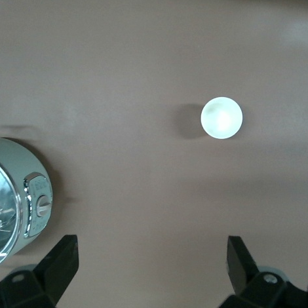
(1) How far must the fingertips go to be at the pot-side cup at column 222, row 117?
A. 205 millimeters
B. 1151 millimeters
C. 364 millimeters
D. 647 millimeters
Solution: C
